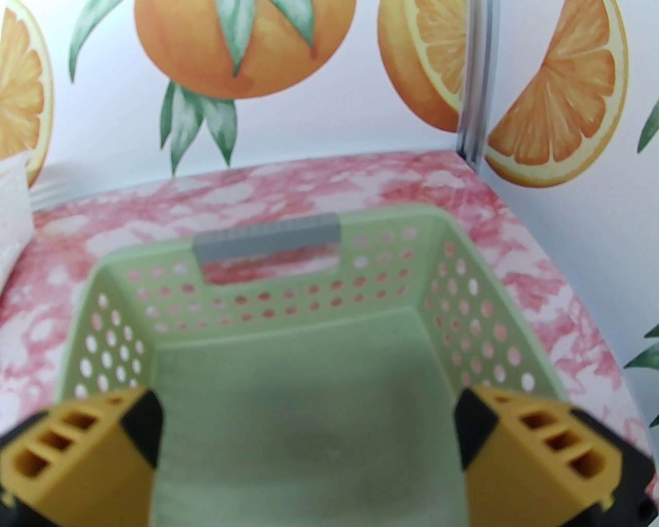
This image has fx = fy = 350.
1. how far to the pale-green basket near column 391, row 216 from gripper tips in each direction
43 mm right, 15 mm up, 115 mm forward
